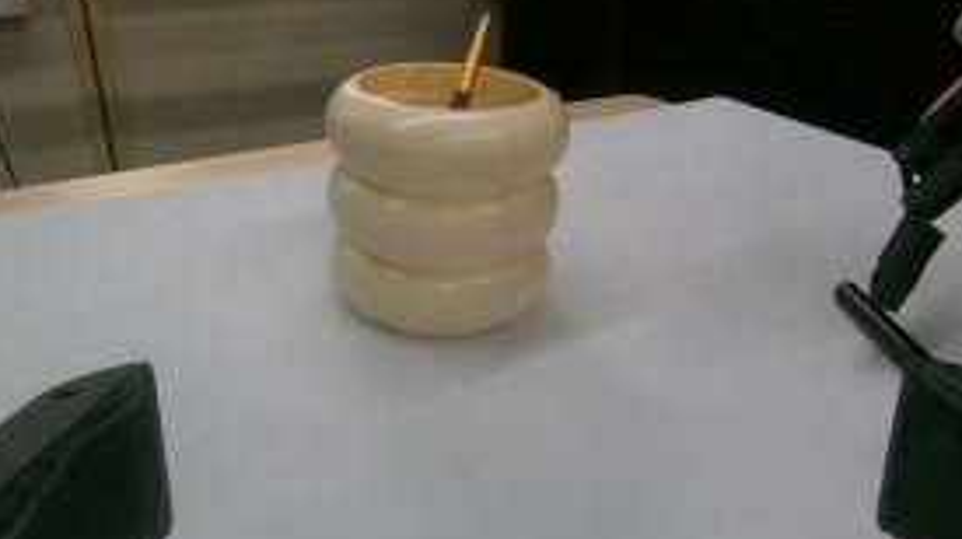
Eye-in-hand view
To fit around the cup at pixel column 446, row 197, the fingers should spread 10 cm.
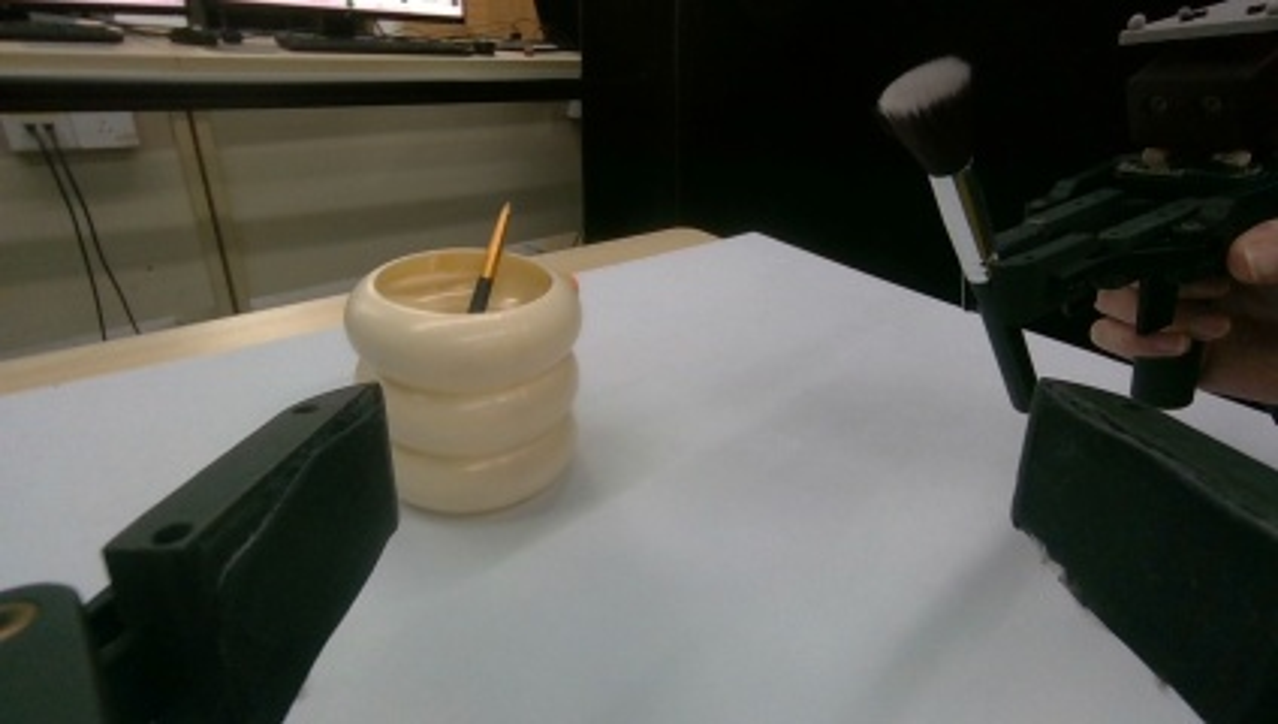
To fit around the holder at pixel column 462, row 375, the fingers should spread 8 cm.
